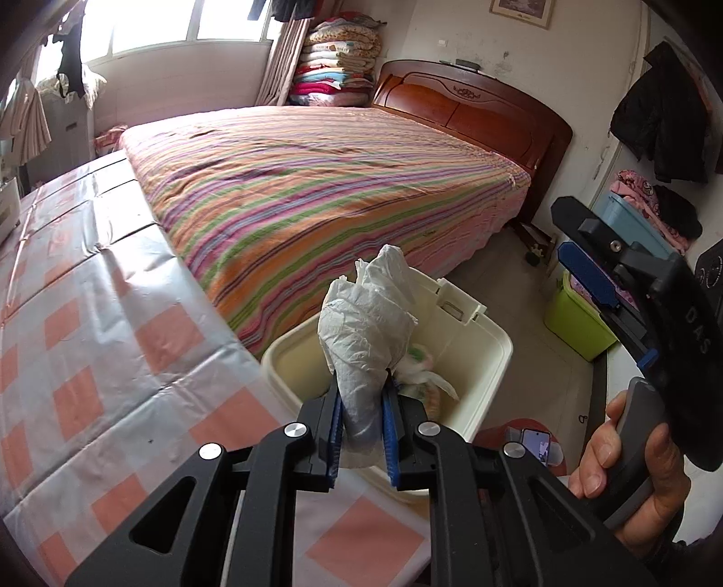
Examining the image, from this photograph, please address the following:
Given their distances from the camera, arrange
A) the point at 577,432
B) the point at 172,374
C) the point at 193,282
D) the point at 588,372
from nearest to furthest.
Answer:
the point at 172,374 → the point at 193,282 → the point at 577,432 → the point at 588,372

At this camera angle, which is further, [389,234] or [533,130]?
[533,130]

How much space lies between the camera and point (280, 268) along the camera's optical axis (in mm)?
318

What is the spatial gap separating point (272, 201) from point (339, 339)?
341mm

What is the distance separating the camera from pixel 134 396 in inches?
5.98

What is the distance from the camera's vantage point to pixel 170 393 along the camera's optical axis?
0.542 feet

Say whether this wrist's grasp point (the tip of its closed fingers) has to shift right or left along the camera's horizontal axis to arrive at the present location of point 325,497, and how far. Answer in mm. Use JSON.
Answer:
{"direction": "left", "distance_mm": 23}

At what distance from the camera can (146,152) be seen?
1.720ft

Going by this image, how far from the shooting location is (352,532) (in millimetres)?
131

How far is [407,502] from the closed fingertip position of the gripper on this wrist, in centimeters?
10.4

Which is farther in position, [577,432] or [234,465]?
[577,432]

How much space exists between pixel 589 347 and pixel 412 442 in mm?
1374

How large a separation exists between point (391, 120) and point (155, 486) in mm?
2013

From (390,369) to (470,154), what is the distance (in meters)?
1.607

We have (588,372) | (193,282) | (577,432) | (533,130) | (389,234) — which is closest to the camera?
(193,282)

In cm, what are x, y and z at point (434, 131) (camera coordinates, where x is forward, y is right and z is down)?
(164.0, 51.7, -124.9)

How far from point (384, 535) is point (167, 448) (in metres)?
0.155

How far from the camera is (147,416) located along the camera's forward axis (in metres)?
0.146

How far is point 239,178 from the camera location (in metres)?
0.415

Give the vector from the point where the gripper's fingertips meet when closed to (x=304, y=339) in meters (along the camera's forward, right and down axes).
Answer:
(0.103, -0.048, -0.006)

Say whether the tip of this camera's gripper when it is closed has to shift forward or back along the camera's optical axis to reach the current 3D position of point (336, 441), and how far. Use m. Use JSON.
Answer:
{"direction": "back", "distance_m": 0.055}

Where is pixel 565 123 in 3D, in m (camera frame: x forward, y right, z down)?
(1.210, 1.422, -1.283)

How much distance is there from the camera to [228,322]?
0.268 metres

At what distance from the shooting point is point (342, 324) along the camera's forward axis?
0.367 feet

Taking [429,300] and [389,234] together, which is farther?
[389,234]

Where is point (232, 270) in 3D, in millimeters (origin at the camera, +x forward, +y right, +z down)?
(286, -144, -40)

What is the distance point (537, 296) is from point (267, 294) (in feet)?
4.705
